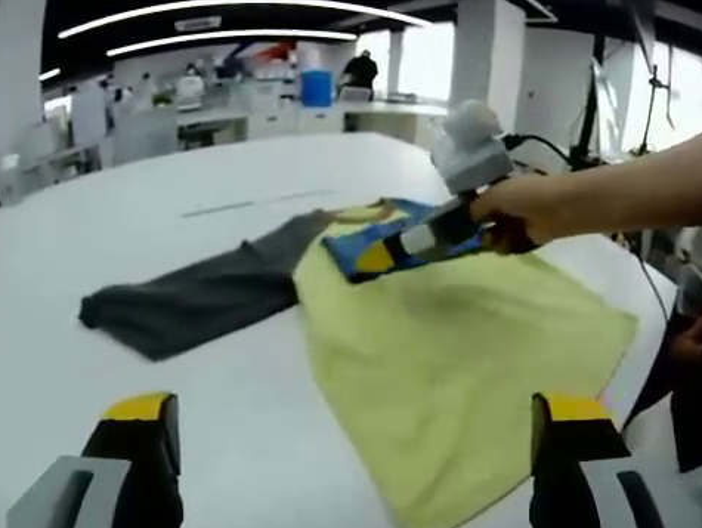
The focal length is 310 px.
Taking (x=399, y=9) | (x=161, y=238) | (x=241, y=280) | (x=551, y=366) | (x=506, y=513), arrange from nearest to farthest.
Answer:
1. (x=506, y=513)
2. (x=551, y=366)
3. (x=241, y=280)
4. (x=161, y=238)
5. (x=399, y=9)

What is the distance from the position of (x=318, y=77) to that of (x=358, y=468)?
2.769 meters

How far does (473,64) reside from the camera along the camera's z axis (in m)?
3.522

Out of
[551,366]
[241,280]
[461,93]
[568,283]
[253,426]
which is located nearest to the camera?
[253,426]

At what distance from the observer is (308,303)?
0.290m

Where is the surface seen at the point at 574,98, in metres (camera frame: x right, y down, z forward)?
(3.237, -2.405, 3.223)

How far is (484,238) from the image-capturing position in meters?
0.276

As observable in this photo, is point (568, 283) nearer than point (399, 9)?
Yes

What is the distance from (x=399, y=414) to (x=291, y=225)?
30.2 centimetres

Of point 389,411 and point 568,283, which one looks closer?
point 389,411

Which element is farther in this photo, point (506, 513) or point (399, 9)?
point (399, 9)

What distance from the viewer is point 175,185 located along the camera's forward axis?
605 mm

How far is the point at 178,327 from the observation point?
251 mm

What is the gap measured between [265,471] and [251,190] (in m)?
0.510

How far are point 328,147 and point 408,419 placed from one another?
0.878 metres

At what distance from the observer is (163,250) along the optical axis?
371 mm

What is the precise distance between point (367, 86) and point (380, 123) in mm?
868

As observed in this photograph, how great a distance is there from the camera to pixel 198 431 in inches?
6.92

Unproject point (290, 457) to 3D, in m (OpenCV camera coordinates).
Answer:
(-0.038, 0.123, 0.169)

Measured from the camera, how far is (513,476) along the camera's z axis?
152 millimetres

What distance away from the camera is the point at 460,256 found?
0.386m

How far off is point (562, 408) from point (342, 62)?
730.3cm

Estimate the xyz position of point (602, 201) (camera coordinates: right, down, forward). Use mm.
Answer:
(199, -49, 187)
